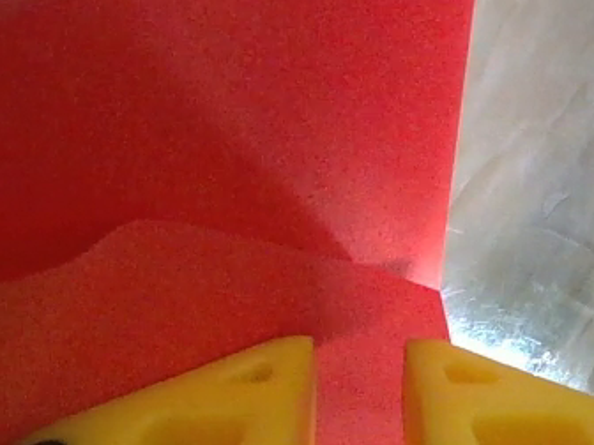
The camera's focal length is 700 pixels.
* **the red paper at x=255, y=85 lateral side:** left
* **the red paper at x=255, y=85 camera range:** 0.072 meters
